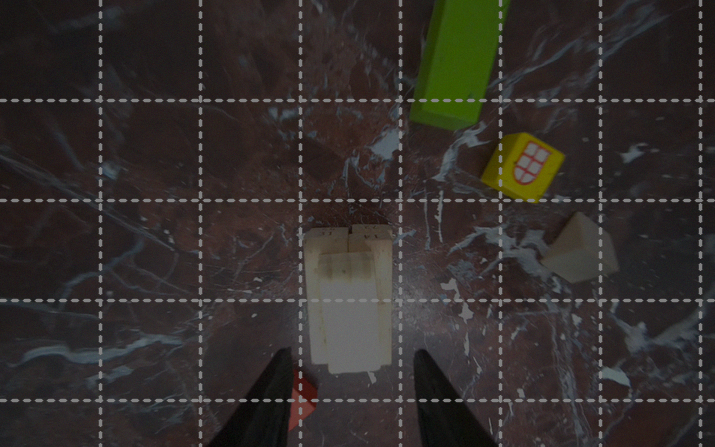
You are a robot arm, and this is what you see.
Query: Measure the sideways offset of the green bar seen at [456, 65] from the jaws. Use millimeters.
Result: Right: 51 millimeters
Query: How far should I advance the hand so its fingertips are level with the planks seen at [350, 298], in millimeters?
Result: 40 millimeters
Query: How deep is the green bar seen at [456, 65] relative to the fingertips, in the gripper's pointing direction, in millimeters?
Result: 79 millimeters
